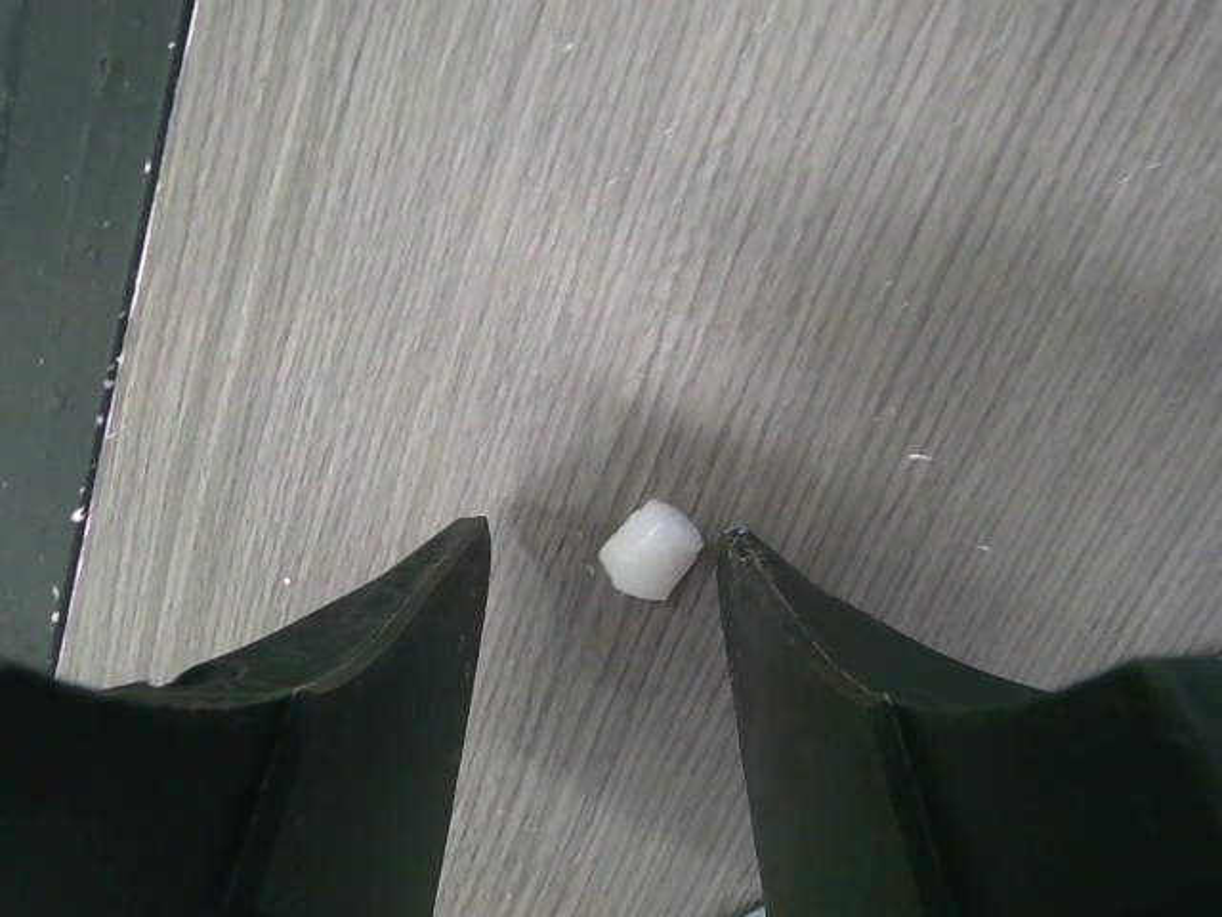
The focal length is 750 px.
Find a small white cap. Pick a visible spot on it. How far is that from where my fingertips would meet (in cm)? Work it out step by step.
Where the fingertips would meet: pixel (599, 548), depth ~ 14.9 cm
Small white cap: pixel (655, 545), depth ~ 14.6 cm
Forward = object depth - fingertip depth = 14.6 - 14.9 = -0.3 cm
Right of the fingertips ~ 1.1 cm
Down from the fingertips ~ -0.1 cm
Straight-line distance = sqrt(forward**2 + right**2 + down**2) = sqrt((-0.3)**2 + 1.1**2 + (-0.1)**2) = 1.1 cm
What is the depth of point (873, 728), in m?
0.063
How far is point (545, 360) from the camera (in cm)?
15.4
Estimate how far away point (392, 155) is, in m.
0.154
